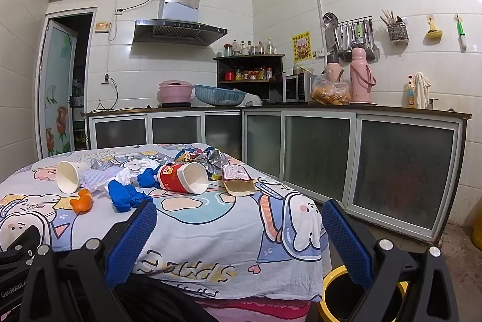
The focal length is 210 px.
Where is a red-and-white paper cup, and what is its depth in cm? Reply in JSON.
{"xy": [187, 177], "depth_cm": 37.3}
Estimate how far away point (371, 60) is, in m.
1.317
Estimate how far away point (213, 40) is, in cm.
211.6
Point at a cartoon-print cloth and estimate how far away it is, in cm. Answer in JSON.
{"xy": [213, 243], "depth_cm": 29.2}
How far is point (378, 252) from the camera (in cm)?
6.0
